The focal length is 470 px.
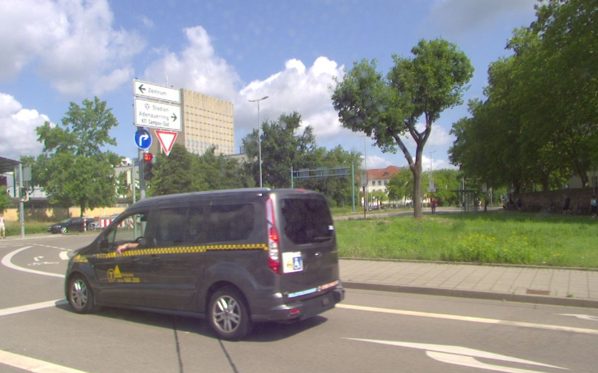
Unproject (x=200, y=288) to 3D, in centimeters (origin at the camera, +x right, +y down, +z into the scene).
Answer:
(-124, 123, 577)

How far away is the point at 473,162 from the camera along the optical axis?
53.5 m

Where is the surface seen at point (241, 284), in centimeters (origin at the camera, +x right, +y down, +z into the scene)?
(-67, 110, 538)

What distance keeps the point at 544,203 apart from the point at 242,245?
5253 centimetres

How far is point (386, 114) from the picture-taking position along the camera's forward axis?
26.7 meters

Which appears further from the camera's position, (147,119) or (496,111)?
(496,111)

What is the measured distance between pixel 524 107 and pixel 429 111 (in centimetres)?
1036

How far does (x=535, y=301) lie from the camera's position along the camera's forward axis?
25.5ft

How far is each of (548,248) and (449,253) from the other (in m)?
3.18

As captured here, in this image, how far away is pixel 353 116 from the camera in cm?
2851

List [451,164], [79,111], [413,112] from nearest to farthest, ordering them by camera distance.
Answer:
[413,112]
[79,111]
[451,164]

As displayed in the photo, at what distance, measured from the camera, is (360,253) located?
503 inches

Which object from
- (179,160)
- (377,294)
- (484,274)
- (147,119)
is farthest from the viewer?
(179,160)

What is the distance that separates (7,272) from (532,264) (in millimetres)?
13415

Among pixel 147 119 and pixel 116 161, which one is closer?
pixel 147 119

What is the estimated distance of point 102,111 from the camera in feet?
188

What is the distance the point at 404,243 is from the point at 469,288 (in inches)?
222

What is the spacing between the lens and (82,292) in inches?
282

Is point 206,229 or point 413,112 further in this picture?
point 413,112

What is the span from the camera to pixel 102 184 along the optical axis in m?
47.8

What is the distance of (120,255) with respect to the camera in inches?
264

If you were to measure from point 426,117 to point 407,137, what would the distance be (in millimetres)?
1507

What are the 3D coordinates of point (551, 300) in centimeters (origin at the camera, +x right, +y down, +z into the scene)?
(411, 180, 765)
